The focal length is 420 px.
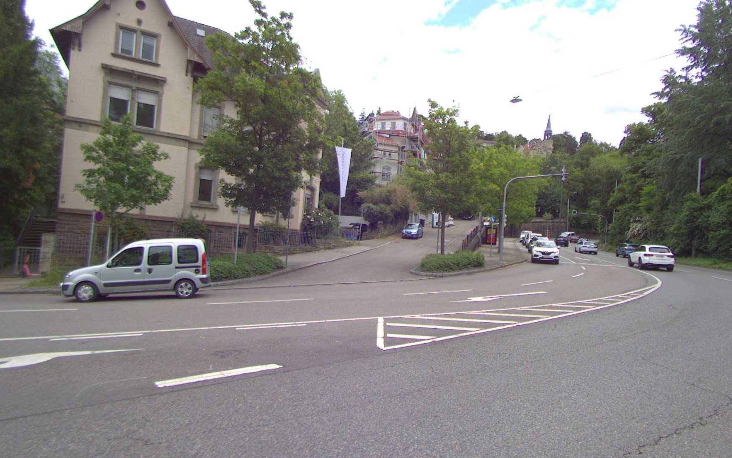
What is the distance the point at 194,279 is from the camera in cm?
1262

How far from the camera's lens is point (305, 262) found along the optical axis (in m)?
22.6

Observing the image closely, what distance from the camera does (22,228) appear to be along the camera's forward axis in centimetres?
2385

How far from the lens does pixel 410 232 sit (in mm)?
41749

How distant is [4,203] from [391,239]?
26.4m

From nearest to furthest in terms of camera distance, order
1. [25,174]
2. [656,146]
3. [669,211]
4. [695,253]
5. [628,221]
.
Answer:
[25,174] → [695,253] → [669,211] → [656,146] → [628,221]

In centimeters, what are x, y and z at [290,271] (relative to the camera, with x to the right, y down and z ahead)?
(-362, 194, 1985)

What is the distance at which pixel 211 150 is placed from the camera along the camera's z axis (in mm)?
18116

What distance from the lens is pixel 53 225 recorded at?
69.3 ft

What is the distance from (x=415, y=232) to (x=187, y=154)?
23.9 meters

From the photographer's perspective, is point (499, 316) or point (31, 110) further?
point (31, 110)

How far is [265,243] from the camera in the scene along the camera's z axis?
25.7 metres

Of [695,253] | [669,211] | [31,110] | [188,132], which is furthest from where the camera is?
[669,211]

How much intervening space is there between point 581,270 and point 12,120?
27414 millimetres

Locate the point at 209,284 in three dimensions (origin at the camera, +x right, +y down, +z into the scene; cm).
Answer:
(-479, 165, 1275)

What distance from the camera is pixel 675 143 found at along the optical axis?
44.3m

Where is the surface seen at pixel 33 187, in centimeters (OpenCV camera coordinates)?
(-1512, -183, 1888)

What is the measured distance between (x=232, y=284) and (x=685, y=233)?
42.3 m

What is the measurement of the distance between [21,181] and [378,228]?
27853 mm

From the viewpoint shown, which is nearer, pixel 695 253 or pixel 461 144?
pixel 461 144

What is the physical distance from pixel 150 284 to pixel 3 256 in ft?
50.7

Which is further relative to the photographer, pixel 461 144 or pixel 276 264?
pixel 461 144

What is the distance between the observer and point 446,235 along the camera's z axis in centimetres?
4403
